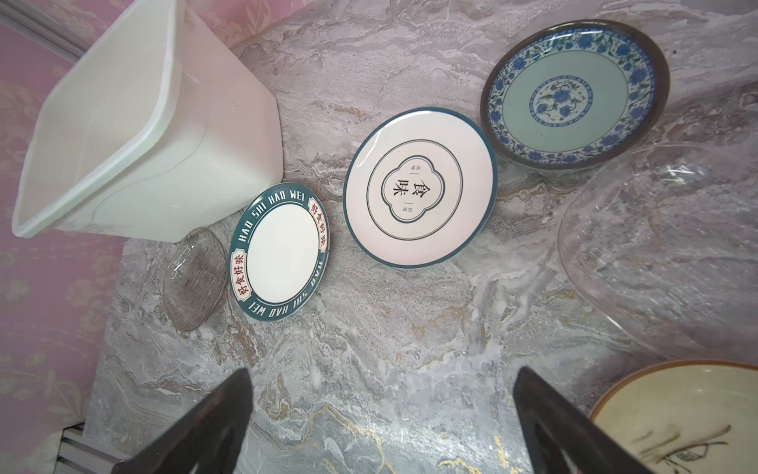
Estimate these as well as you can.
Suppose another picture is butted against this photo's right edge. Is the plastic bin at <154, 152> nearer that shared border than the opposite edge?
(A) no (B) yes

(A)

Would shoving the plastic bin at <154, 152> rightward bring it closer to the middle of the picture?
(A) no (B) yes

(B)

